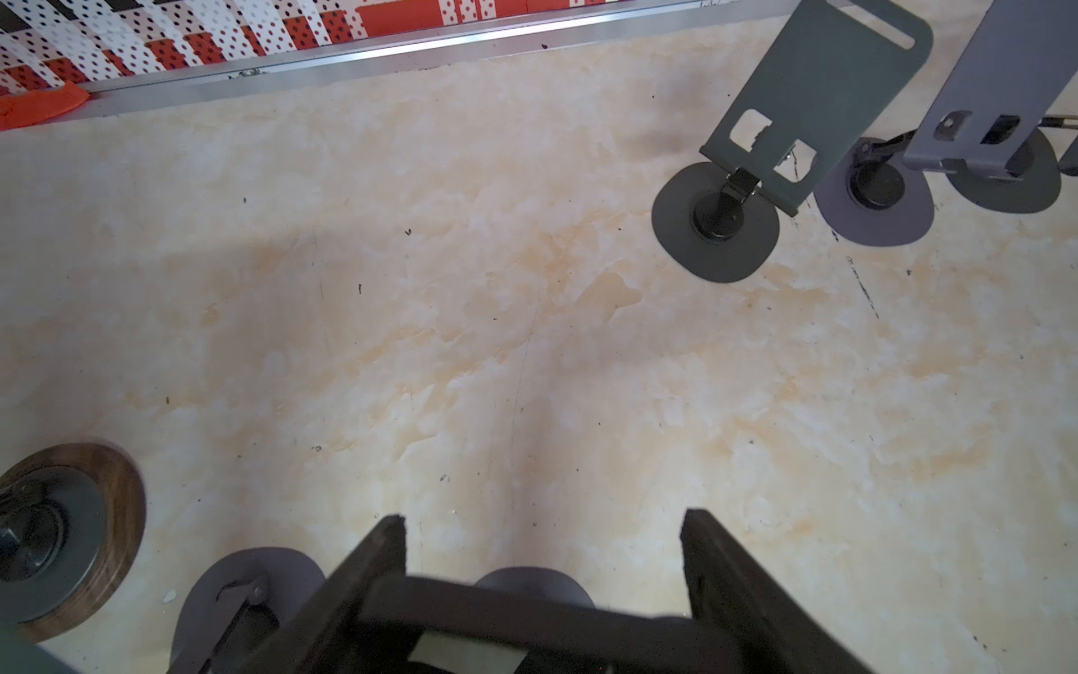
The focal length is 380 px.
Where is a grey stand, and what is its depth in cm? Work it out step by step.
Pixel: (832, 71)
Opposite edges: (740, 93), (832, 166)
Apparent size = sqrt((832 - 740)^2 + (166 - 93)^2) = 117 px
True size: about 5.7 cm
Distance = focal length * true size / apparent size = 380 * 5.7 / 117 = 18.5 cm
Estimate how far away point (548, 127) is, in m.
0.28
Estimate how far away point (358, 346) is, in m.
0.24
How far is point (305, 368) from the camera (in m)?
0.24
